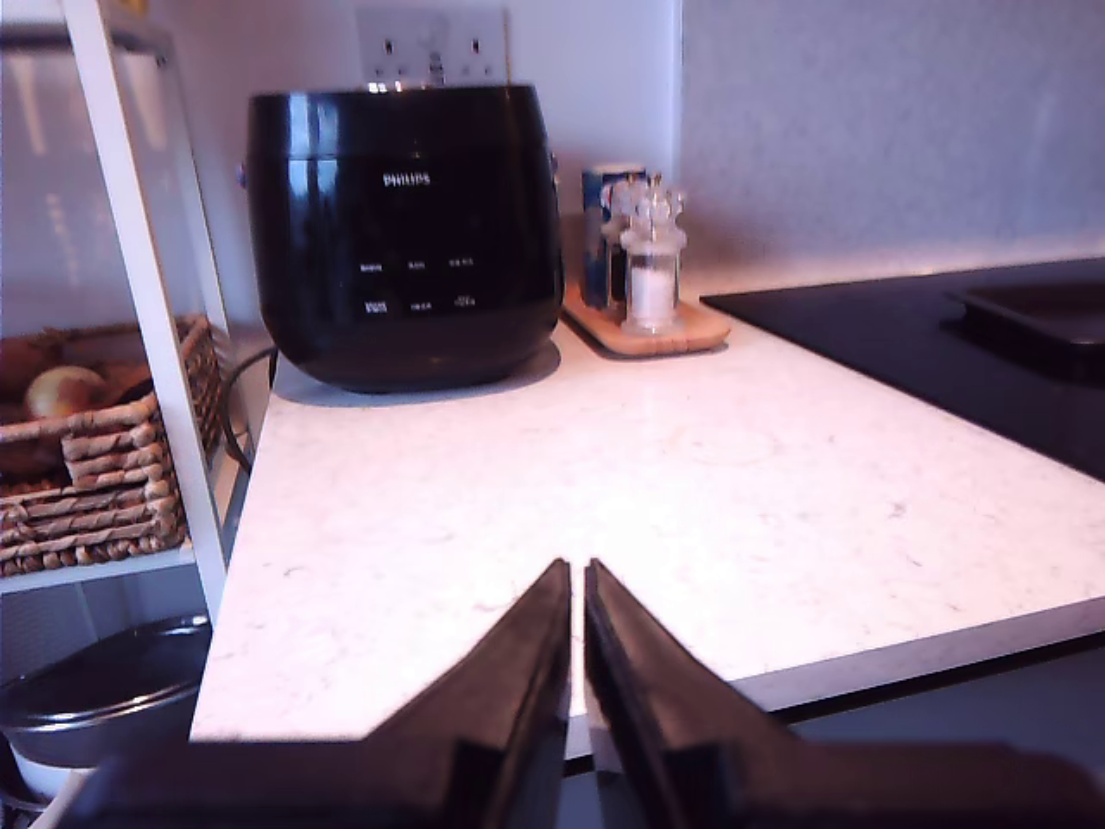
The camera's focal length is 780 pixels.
After swapping the black hob seen at [967, 346] with the black rice cooker seen at [406, 235], is the black rice cooker seen at [406, 235] on the right or left side of the black hob seen at [967, 346], as seen by the camera?
A. right B. left
A
If the image were wrongly displayed as its mirror image, which way would one look from the black hob seen at [967, 346] to find the black rice cooker seen at [406, 235], left or right?
A. left B. right
B
